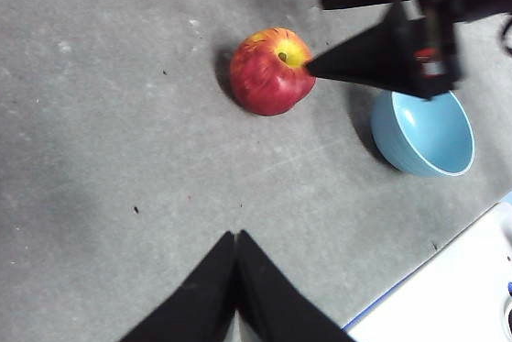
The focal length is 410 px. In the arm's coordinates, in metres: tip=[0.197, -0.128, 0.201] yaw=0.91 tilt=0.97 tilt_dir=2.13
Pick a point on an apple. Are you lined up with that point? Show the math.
Apple: pixel (271, 71)
Going straight down, the gripper lands at: (111, 321)
Gap right in the image ≈ 0.093 m
Gap up in the image ≈ 0.194 m
Image right, in the arm's axes = (cos(yaw), sin(yaw)) = (cos(0.91), sin(0.91)) = (0.614, 0.790)
Image up, in the arm's axes = (-sin(yaw), cos(yaw)) = (-0.790, 0.614)
Move = gap right × image right + gap up × image up = 0.093 × (0.614, 0.790) + 0.194 × (-0.790, 0.614) = (-0.096, 0.193) m
Goal = tip + move = (0.197, -0.128) + (-0.096, 0.193) = (0.101, 0.065) m
Length of the move = √((-0.096)² + 0.193²) = 0.216 m
Lined up (within 0.02 m)? 0.216 ≥ 0.02, so no
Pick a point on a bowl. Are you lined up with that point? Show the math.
Bowl: pixel (422, 135)
Going straight down, the gripper lands at: (111, 321)
Gap right in the image ≈ 0.326 m
Gap up in the image ≈ 0.217 m
Image right, in the arm's axes = (cos(yaw), sin(yaw)) = (cos(0.91), sin(0.91)) = (0.614, 0.790)
Image up, in the arm's axes = (-sin(yaw), cos(yaw)) = (-0.790, 0.614)
Move = gap right × image right + gap up × image up = 0.326 × (0.614, 0.790) + 0.217 × (-0.790, 0.614) = (0.029, 0.391) m
Goal = tip + move = (0.197, -0.128) + (0.029, 0.391) = (0.226, 0.263) m
Length of the move = √(0.029² + 0.391²) = 0.392 m
Lined up (within 0.02 m)? 0.392 ≥ 0.02, so no
